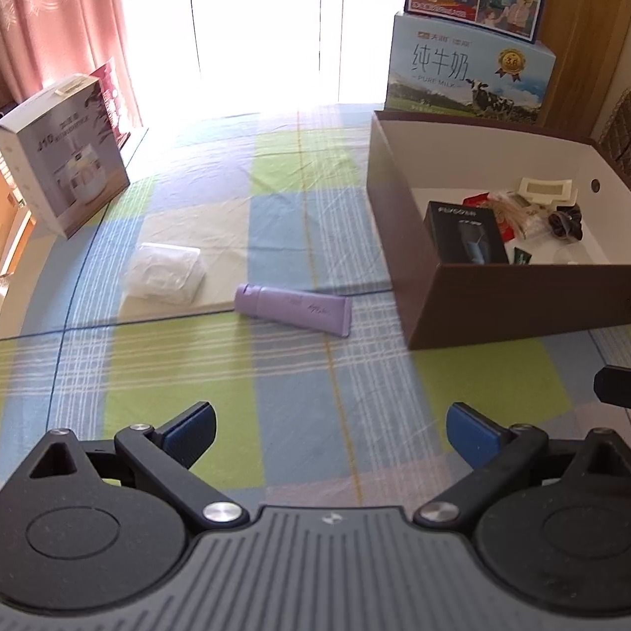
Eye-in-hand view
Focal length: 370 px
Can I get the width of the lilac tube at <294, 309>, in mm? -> About 34 millimetres
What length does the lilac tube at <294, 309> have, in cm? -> About 11.4 centimetres
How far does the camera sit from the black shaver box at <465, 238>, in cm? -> About 36.3 centimetres
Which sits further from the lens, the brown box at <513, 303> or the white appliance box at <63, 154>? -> The white appliance box
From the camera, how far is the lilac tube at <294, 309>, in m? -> About 0.348 metres
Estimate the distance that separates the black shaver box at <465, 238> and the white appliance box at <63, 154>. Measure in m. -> About 0.495 metres
